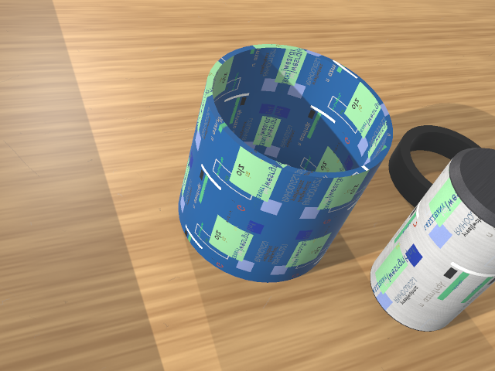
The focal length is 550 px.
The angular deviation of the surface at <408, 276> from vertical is 0°.
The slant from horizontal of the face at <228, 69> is 90°.
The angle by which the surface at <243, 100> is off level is 90°.
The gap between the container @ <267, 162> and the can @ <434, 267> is 3.4 cm.
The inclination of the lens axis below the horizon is 47°.
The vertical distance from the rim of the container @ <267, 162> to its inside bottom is 10.5 cm.
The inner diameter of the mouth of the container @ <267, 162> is 11.0 cm.
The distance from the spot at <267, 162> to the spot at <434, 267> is 12.6 cm.
